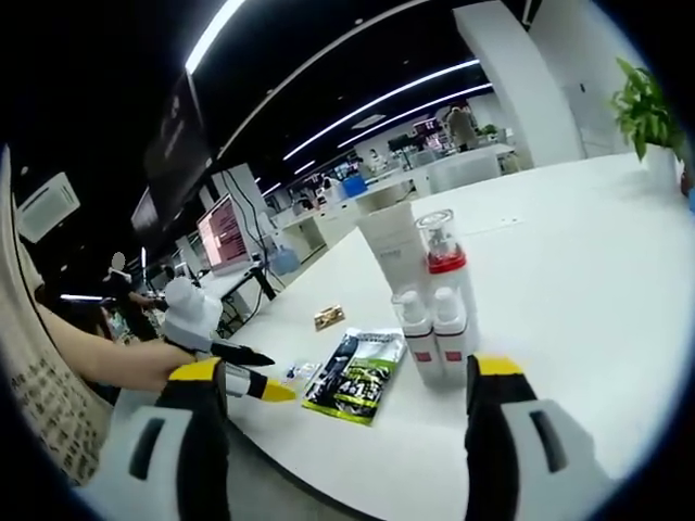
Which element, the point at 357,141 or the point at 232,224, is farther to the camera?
the point at 357,141

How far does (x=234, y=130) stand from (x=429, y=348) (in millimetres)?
4083

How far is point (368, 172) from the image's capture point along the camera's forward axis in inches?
195.17

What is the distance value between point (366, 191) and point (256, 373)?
2850 mm

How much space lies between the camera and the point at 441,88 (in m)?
3.749

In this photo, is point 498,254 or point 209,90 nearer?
point 498,254

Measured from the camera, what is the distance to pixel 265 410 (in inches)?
10.67

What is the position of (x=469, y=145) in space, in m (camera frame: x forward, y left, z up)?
(2.990, -2.026, 1.852)

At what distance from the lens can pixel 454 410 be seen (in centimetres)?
16.8

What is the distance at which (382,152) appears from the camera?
4950 millimetres

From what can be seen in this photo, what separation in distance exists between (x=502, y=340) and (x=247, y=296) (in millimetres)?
2362

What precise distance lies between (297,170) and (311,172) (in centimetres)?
34.5

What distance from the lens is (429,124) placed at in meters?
3.964

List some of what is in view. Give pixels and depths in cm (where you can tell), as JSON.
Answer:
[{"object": "tube", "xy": [449, 261], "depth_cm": 19.1}, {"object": "potted plant", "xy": [646, 109]}]

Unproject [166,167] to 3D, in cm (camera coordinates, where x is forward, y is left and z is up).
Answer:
(55.1, 61.0, 31.2)

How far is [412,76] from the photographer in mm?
3188

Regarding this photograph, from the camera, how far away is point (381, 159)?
4.785m
